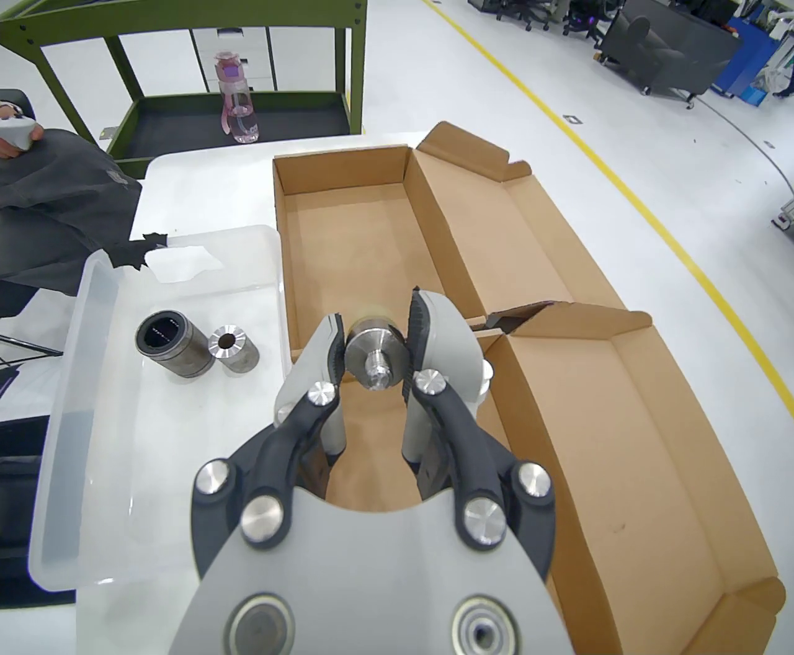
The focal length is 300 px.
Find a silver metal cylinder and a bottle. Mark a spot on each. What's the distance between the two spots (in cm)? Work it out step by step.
Silver metal cylinder: at (172, 353), depth ~ 28.5 cm
Bottle: at (238, 119), depth ~ 80.9 cm
Offset in the image plane ~ 62.8 cm
Depth offset = 80.9 - 28.5 = 52.4 cm
Total distance = sqrt(offset in the image plane**2 + depth offset**2) = sqrt(62.8**2 + 52.4**2) = 81.8 cm
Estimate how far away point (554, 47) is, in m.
2.803
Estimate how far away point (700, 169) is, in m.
1.915
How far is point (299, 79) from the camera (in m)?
1.640
